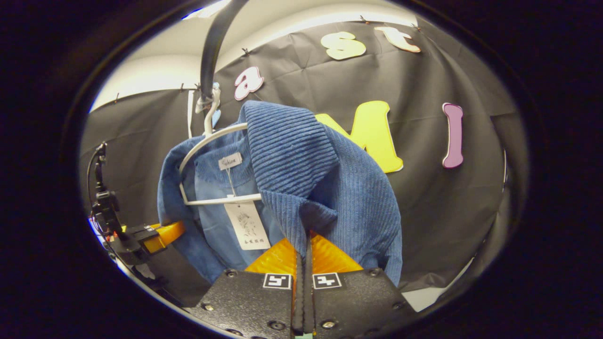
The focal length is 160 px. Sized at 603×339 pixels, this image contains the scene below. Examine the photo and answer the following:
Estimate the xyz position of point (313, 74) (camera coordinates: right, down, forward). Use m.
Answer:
(0.048, -0.499, 0.539)

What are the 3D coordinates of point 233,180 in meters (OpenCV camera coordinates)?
(-0.090, 0.011, 0.181)

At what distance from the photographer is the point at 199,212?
22.2cm

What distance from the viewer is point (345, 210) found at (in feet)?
0.39

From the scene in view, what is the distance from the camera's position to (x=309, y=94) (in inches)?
21.84

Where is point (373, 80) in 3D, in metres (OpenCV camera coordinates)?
(0.281, -0.415, 0.442)

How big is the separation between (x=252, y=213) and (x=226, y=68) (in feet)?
3.50

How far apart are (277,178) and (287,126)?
4.6 centimetres

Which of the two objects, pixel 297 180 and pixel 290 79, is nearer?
pixel 297 180

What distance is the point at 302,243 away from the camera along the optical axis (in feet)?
0.34

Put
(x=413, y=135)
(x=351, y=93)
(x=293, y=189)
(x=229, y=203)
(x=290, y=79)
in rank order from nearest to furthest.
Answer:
(x=293, y=189) < (x=229, y=203) < (x=413, y=135) < (x=351, y=93) < (x=290, y=79)

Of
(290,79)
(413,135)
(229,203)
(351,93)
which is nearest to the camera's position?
(229,203)

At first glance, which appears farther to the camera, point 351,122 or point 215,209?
point 351,122

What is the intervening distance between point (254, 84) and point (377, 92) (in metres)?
0.60

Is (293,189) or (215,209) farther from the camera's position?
(215,209)

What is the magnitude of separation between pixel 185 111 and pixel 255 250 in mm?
1174

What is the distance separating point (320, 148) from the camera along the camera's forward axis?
0.381ft

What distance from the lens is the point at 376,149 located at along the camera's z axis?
47.4 cm

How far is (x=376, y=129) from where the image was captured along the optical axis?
462 mm

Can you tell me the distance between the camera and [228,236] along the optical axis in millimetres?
212

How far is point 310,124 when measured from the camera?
0.12 meters

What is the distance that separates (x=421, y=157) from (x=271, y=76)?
795 millimetres

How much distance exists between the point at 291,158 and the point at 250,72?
2.832 feet
